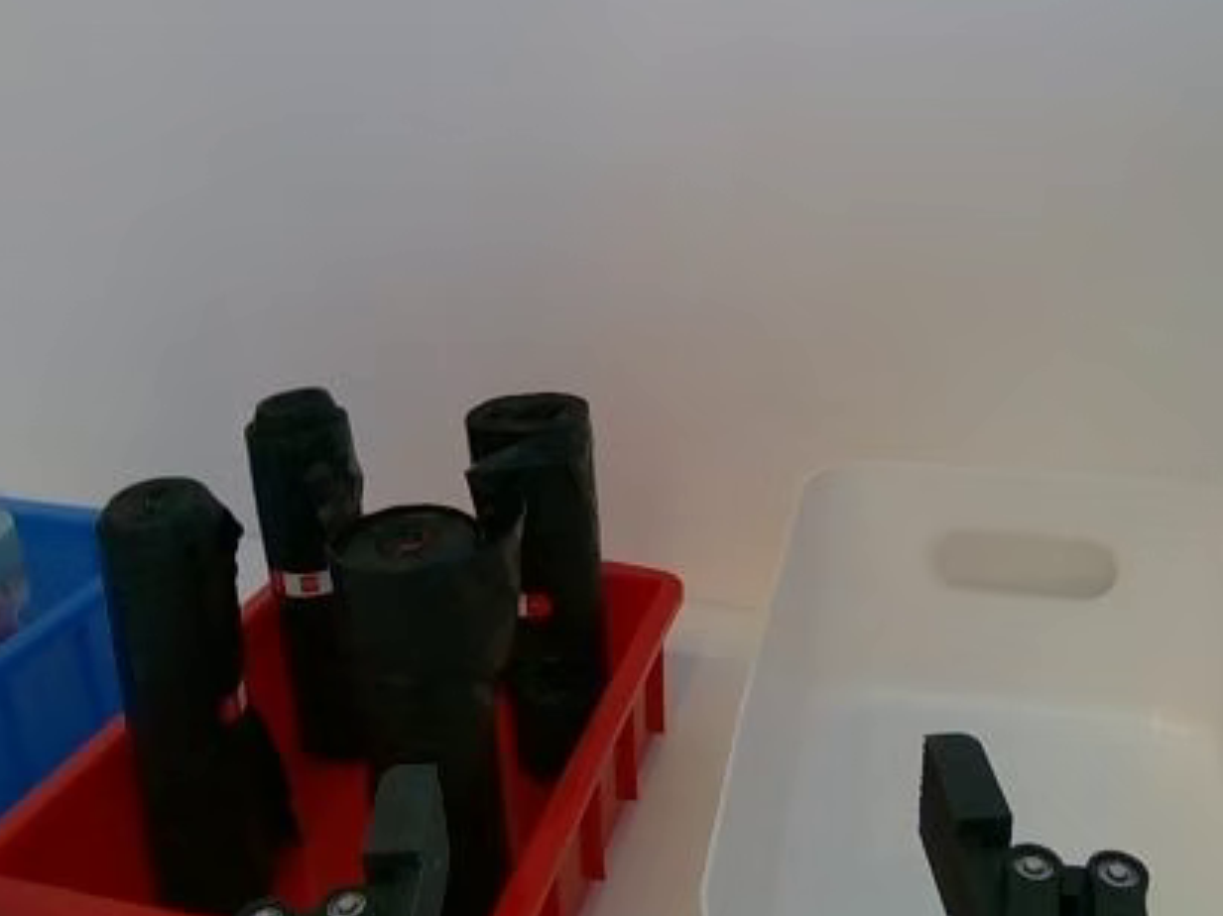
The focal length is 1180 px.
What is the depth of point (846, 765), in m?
0.50
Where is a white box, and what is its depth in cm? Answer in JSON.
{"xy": [1173, 700], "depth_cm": 51.0}
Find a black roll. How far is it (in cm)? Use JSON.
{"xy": [215, 789], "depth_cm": 39.6}
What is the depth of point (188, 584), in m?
0.37
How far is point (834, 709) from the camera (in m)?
0.53
